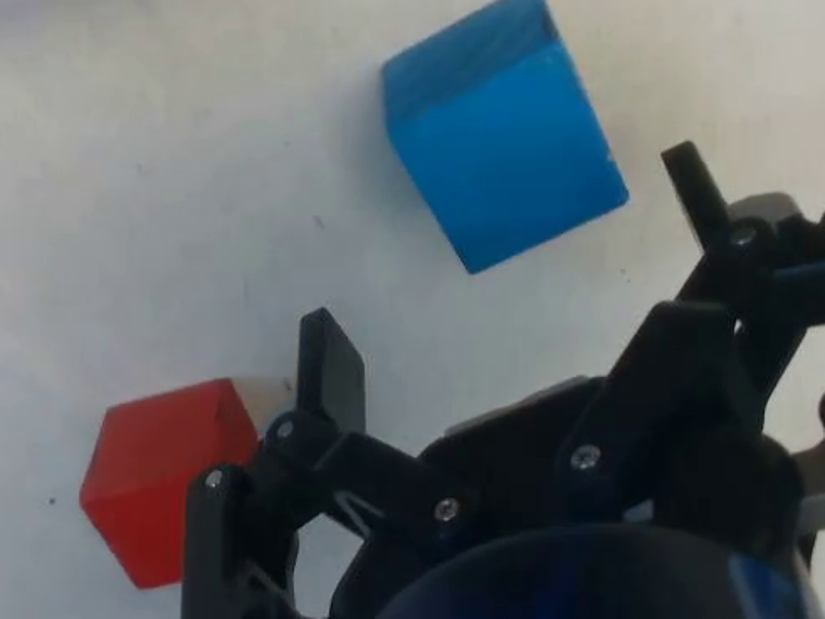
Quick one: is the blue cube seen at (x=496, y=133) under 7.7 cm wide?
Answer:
Yes
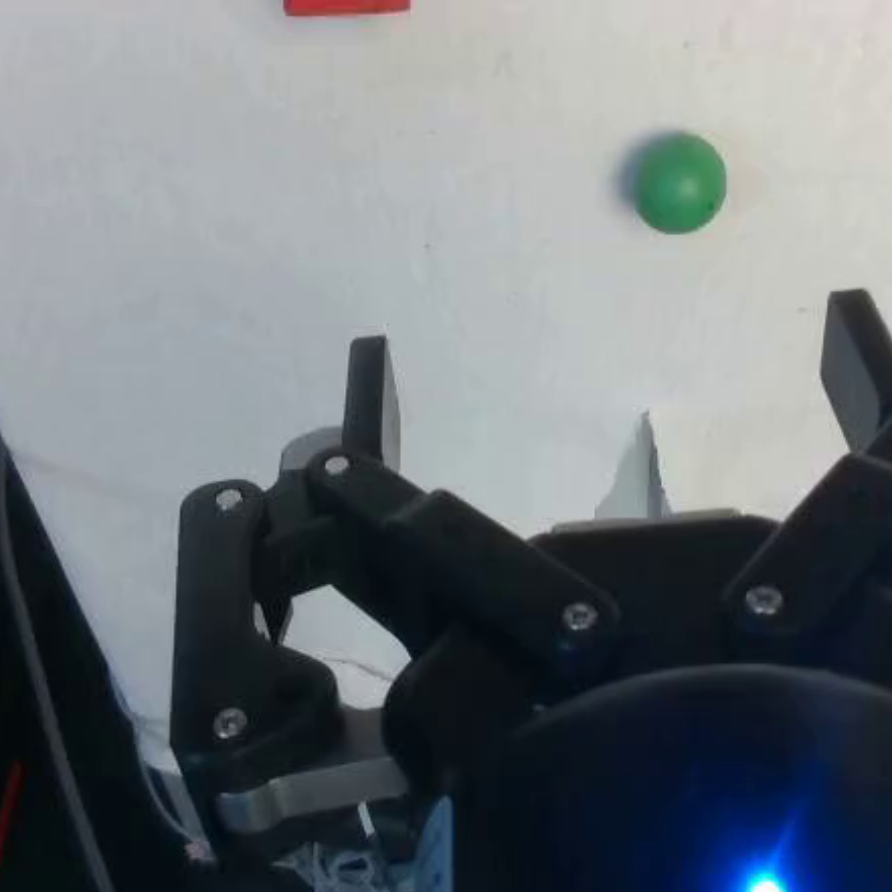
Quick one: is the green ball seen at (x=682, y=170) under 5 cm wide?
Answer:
Yes
